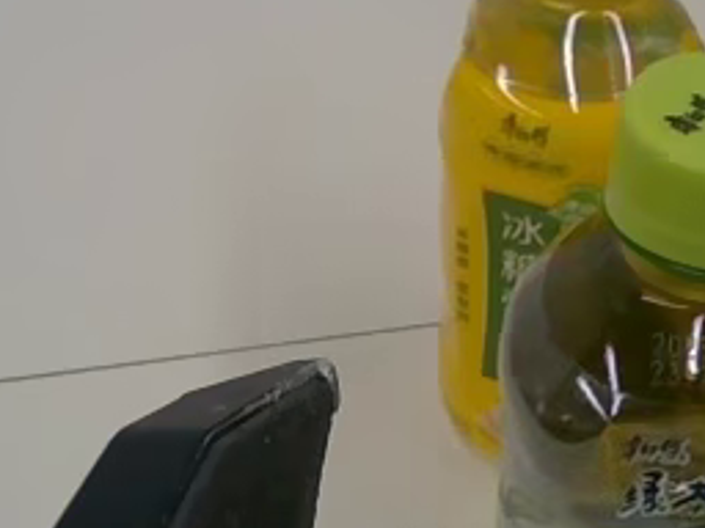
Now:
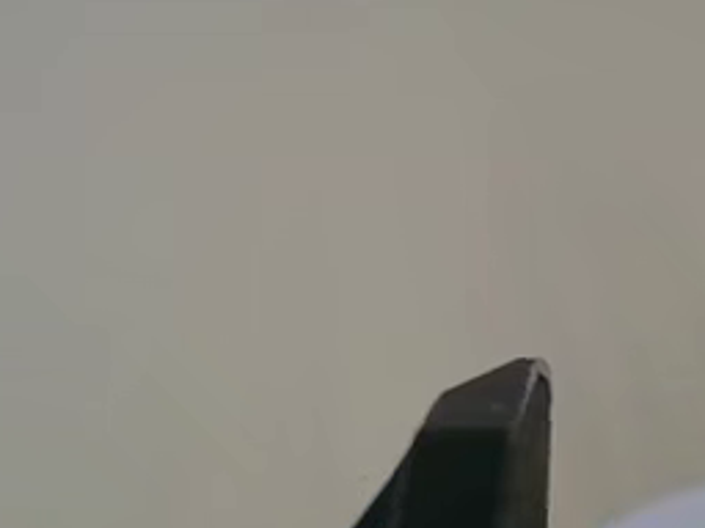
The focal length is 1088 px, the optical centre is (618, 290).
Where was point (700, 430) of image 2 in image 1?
hidden
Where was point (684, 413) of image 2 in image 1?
hidden
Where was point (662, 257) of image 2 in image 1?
hidden
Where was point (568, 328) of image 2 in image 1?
hidden
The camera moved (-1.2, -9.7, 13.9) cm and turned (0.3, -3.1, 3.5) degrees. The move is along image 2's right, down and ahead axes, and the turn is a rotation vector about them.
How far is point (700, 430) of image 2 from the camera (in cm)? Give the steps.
Same point in image 1: hidden, so can't triangulate
Estimated depth ≈ 26.2 cm
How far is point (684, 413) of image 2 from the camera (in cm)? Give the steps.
Same point in image 1: hidden, so can't triangulate
Estimated depth ≈ 26.6 cm
